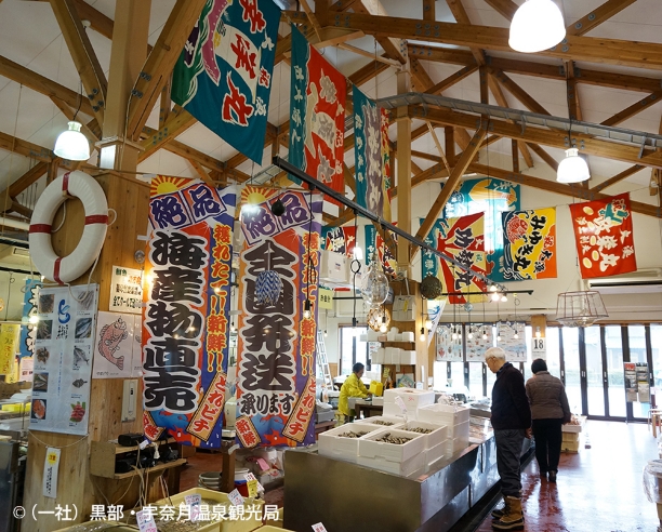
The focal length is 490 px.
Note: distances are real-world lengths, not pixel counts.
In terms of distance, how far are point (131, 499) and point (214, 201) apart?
233 cm

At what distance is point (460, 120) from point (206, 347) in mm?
6811

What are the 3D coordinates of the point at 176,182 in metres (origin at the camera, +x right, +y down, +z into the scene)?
(-1.26, -0.69, 4.01)

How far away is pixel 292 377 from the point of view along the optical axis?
431 cm

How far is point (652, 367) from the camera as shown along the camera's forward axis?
1325 cm

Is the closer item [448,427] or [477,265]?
[448,427]

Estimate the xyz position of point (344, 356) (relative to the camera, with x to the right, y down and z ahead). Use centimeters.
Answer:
(48, 323, 1745)

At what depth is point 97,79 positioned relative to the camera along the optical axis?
383cm

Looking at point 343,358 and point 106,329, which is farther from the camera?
point 343,358

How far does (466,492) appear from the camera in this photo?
5.11m

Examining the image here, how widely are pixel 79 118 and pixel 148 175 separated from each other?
5474 millimetres

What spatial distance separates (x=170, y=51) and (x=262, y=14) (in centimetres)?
123

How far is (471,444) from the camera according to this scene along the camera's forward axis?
5203mm

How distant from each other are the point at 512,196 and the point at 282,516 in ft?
39.1

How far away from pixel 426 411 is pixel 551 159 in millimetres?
9462

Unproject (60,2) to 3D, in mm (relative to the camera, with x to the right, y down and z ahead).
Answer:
(-2205, -2144, 3977)

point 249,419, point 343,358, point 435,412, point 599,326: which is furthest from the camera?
point 343,358

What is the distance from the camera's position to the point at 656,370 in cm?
1324

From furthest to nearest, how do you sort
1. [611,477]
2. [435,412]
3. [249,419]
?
[611,477]
[435,412]
[249,419]

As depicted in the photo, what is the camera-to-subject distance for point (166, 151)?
10359mm

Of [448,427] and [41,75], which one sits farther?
[41,75]

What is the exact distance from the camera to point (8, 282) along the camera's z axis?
34.5 ft

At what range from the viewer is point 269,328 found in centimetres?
428
